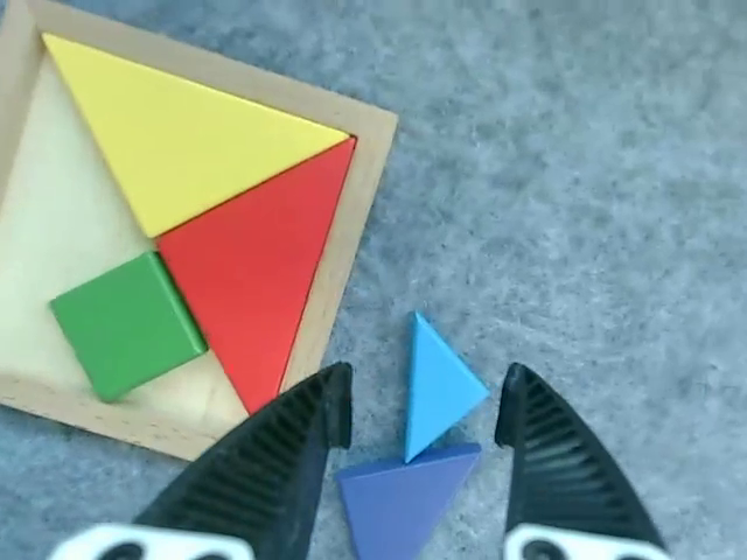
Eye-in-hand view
If I drag the light blue triangle @ column 445, row 390 straight toward the green square, which way does it move in the image, right or left?
Answer: Left
To grab the green square, should the gripper move toward the right or left side of the image?
Answer: Left
Which direction, left or right, is a sideways-moving arm going if it passes over the light blue triangle @ column 445, row 390 before the red triangle @ column 242, row 261?
Answer: Left
